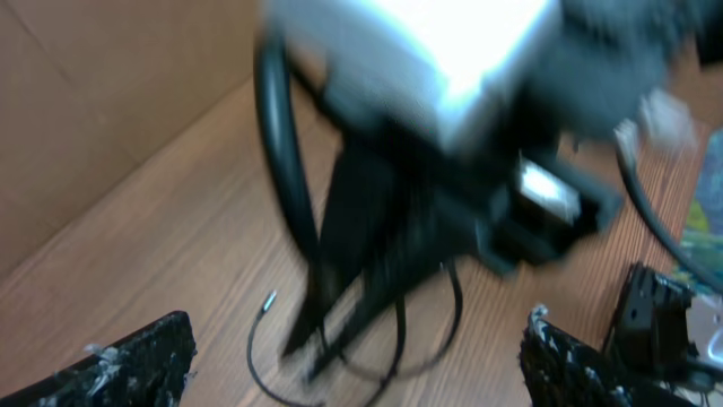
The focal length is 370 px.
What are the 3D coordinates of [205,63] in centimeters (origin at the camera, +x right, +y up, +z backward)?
(-26.4, 23.4, -61.0)

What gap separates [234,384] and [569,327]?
0.48m

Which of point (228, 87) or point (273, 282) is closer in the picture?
point (273, 282)

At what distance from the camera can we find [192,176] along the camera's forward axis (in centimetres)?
60.7

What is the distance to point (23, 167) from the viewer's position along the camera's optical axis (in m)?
0.46

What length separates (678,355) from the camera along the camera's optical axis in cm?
36.8

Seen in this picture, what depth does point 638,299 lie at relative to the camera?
0.53 m

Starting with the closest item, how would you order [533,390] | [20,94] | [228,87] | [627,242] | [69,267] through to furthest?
[533,390] → [20,94] → [69,267] → [627,242] → [228,87]

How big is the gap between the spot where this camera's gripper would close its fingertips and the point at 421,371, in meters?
0.45

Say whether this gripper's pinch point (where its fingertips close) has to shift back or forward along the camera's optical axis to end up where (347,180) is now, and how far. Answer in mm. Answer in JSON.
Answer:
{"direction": "forward", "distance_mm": 17}

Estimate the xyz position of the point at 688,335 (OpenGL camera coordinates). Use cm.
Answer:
(32.6, -13.1, -36.3)

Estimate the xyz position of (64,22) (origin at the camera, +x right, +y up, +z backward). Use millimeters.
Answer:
(-340, 208, -415)

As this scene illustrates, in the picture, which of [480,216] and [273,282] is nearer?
[480,216]

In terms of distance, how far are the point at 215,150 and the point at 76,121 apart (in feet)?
0.65

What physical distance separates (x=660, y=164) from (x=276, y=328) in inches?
29.44

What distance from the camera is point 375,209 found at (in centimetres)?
11.2

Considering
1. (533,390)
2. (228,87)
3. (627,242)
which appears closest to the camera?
(533,390)

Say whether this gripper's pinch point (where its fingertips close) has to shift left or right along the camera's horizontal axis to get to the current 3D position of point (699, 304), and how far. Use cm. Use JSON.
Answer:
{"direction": "right", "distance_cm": 33.7}

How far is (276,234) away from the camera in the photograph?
0.57 metres

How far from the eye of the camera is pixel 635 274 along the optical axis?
0.56 meters

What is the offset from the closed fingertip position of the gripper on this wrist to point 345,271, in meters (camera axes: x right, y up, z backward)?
(-0.005, 0.012, -0.022)

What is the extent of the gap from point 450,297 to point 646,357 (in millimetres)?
240

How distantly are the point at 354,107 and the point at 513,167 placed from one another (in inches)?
1.96

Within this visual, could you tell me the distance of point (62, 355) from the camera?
473 mm

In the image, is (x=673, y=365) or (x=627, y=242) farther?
(x=627, y=242)

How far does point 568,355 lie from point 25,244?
68.6 cm

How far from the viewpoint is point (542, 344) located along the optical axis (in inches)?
3.36
